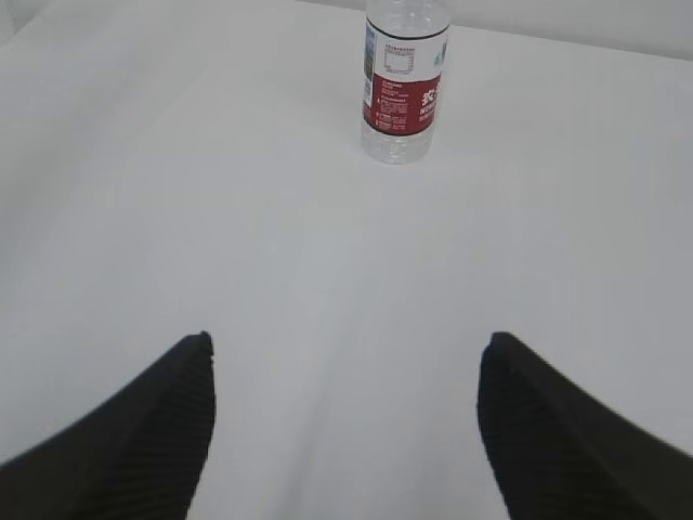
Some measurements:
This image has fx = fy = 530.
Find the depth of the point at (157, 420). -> Around 8.6 cm.
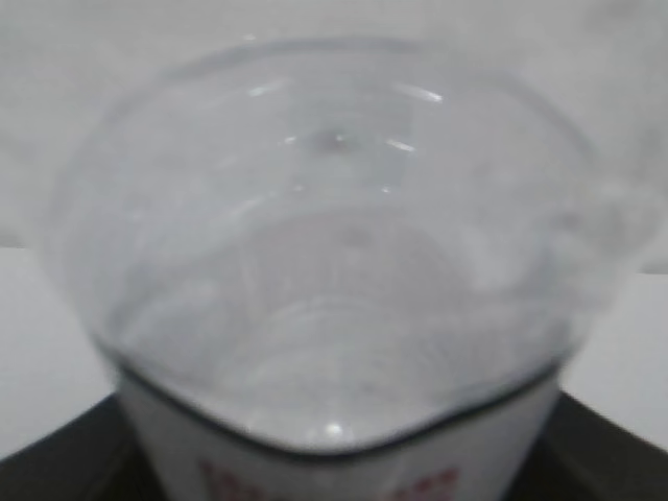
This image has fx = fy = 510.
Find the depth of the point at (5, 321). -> Around 33.3 cm.
